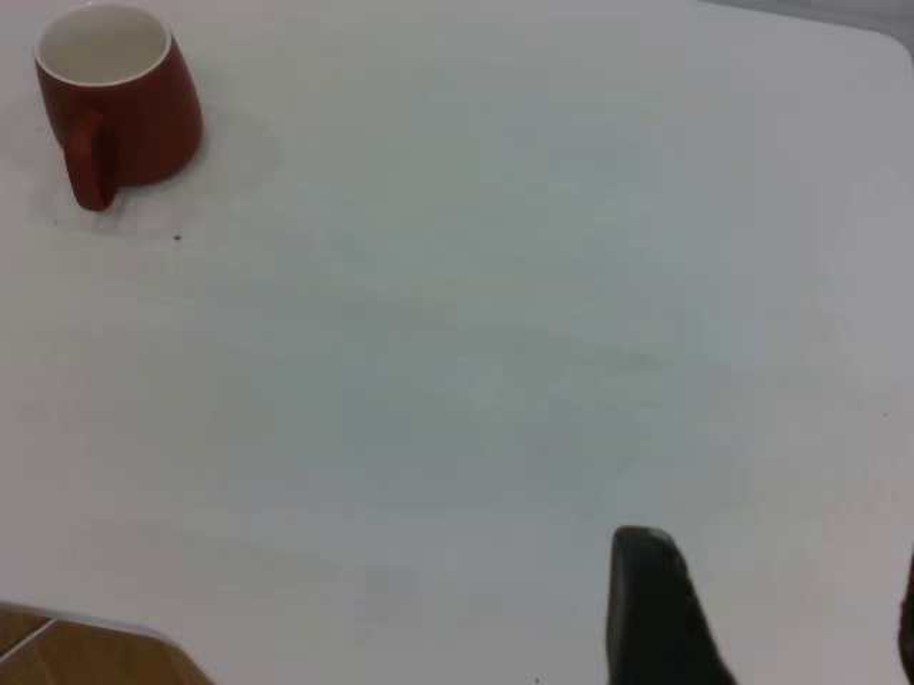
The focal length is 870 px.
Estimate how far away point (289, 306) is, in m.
0.534
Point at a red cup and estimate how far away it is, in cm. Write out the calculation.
Pixel: (119, 97)
Edge pixels: (51, 122), (190, 75)
Size in the image = √((190 - 51)² + (122 - 75)²) = 147 px
True size ≈ 8.9 cm
Depth = focal length · true size / size in the image = 870 · 8.9 / 147 = 52.7 cm
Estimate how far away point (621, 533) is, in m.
0.466
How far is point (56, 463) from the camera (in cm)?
47.4
